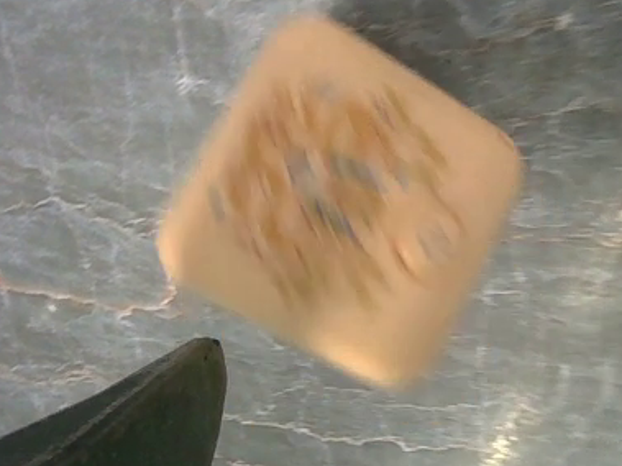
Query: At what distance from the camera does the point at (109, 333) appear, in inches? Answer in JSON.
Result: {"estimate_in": 10.0}
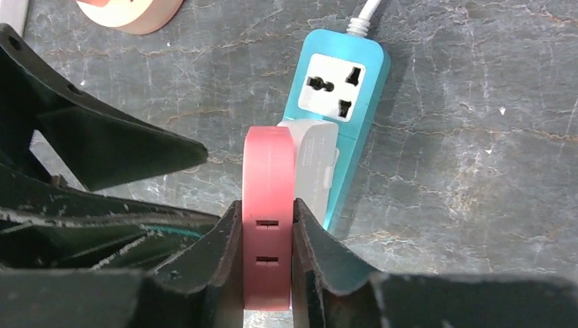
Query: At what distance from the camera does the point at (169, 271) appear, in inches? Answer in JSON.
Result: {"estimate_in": 3.1}
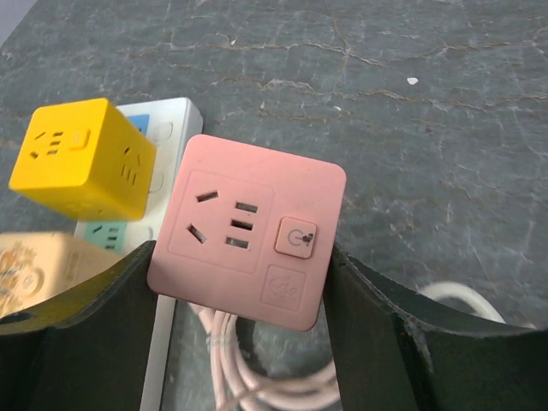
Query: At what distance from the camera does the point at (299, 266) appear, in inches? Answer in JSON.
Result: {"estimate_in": 4.8}
